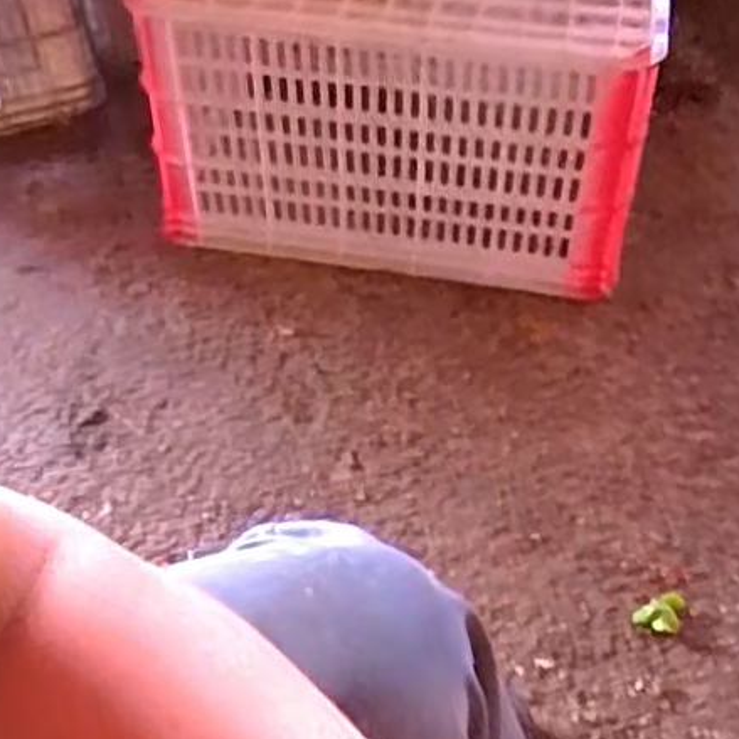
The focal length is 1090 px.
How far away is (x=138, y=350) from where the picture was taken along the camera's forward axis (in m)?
1.114

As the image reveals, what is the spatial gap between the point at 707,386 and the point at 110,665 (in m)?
0.893

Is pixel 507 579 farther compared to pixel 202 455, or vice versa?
pixel 202 455

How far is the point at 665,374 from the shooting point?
107.7 centimetres

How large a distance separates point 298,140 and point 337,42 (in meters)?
0.121

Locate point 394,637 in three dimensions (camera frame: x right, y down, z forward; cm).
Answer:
(0.8, 8.8, 35.7)

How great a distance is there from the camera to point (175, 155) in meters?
1.136

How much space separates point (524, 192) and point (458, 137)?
0.291 ft

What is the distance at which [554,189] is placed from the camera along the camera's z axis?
42.57 inches

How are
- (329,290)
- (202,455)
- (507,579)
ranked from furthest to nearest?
1. (329,290)
2. (202,455)
3. (507,579)

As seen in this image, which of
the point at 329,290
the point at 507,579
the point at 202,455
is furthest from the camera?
the point at 329,290

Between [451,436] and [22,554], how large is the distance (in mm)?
772

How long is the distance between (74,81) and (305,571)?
112.8cm

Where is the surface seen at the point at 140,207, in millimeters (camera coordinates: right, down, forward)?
(-257, -182, 1229)

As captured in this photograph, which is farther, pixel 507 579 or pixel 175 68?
pixel 175 68

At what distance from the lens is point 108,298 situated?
3.831 feet

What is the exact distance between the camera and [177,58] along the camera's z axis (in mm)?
1057

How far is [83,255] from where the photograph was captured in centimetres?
119.6

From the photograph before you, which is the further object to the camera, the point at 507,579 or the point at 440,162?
the point at 440,162

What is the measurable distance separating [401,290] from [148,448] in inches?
12.62

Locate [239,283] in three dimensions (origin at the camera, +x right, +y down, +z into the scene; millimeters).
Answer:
(-138, -91, 1161)

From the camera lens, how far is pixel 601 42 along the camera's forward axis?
99.4 cm

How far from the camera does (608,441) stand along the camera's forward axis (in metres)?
1.027
